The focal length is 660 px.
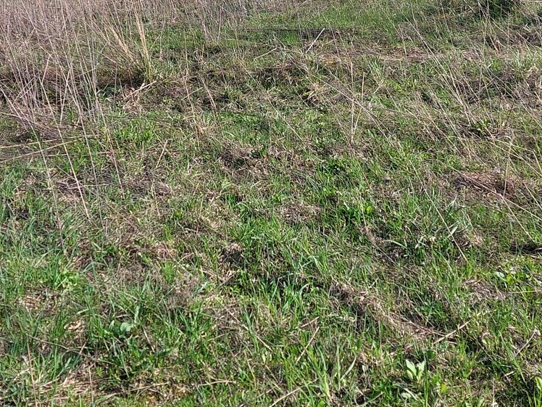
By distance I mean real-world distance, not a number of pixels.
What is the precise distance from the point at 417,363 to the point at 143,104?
3693mm

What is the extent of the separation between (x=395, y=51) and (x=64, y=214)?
13.3 feet

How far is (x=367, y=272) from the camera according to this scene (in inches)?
120

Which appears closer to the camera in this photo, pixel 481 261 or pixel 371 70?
pixel 481 261

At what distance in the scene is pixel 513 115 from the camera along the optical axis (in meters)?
4.70

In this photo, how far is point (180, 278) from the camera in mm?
3032

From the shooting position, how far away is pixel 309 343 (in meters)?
2.63

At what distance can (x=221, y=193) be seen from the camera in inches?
151

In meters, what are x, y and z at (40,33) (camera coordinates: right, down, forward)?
(-2.29, -1.68, 6.34)

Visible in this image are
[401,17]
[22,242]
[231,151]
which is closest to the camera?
[22,242]

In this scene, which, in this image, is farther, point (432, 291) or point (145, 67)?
point (145, 67)

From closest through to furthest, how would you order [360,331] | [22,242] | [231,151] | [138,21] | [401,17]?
[360,331] → [22,242] → [231,151] → [138,21] → [401,17]

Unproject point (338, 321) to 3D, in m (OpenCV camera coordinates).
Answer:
(0.27, 0.46, 2.76)

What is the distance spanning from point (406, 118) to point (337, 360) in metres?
2.58

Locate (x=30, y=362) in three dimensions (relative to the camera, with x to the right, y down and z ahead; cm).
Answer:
(-90, 59, 253)

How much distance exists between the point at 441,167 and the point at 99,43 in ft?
14.0

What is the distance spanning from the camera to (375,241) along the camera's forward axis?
329cm

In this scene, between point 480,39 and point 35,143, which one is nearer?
point 35,143

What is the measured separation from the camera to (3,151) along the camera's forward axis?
453cm

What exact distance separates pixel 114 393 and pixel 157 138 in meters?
2.54

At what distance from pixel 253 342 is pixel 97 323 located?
638mm

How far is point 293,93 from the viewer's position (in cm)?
552

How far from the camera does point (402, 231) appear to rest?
336 centimetres
